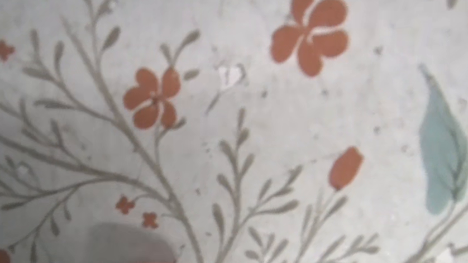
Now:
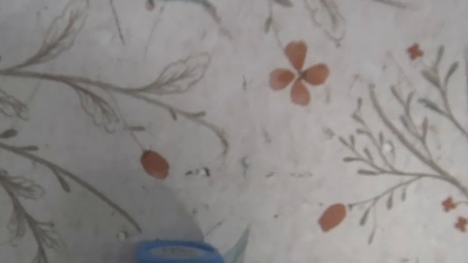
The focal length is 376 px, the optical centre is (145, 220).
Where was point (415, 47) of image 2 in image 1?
[1, 44]
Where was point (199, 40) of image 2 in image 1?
out of view
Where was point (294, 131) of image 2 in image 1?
out of view
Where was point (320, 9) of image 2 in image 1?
out of view
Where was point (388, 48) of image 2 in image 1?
out of view
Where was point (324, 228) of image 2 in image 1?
out of view
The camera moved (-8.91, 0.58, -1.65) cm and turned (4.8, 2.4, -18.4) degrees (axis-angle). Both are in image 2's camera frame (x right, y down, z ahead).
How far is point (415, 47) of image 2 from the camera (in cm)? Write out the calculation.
Same point in image 1: (1, 44)
Lens distortion: small, but non-square pixels can throw off triangulation
Depth ≈ 9.4 cm
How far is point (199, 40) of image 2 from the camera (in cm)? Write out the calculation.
Same point in image 1: out of view, so can't triangulate
Depth ≈ 9.2 cm
